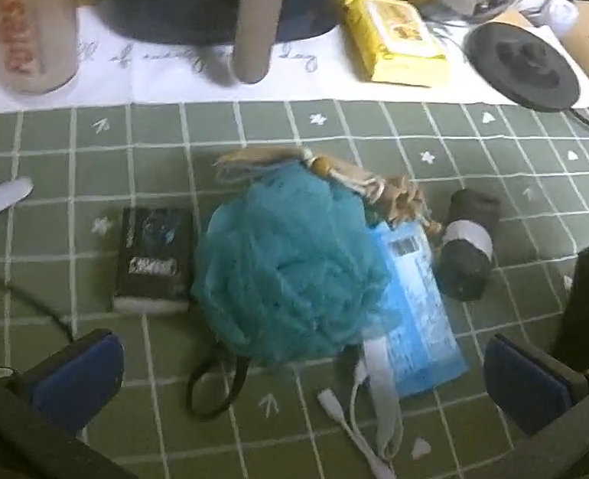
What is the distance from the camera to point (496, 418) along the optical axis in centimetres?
39.3

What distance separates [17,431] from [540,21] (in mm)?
1034

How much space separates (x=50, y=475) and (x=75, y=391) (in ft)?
0.157

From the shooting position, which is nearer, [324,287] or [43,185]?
[324,287]

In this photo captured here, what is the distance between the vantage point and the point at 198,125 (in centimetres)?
48.0

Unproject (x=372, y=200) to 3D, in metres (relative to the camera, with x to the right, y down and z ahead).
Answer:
(0.050, -0.025, 0.367)

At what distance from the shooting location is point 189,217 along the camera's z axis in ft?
1.305

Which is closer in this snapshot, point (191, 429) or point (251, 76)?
point (191, 429)

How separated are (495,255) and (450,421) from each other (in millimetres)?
158

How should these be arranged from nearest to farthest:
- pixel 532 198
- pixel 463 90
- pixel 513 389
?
pixel 513 389, pixel 532 198, pixel 463 90

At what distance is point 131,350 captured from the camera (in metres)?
0.365

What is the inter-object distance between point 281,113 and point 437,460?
12.72 inches

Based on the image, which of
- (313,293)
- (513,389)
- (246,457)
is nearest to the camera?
(513,389)

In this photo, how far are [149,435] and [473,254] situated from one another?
268 millimetres

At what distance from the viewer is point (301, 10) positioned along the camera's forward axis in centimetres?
52.2

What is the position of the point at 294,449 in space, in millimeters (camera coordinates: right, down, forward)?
(0, 137, 354)

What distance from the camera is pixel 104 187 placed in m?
0.427

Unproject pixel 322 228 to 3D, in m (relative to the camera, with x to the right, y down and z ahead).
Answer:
(0.015, -0.006, 0.314)

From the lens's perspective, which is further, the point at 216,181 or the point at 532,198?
the point at 532,198

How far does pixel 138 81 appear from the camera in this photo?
1.621 feet

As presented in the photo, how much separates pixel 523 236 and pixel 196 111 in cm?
31.7

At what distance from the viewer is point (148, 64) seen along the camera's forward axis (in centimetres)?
50.7

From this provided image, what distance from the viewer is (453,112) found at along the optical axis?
0.564m
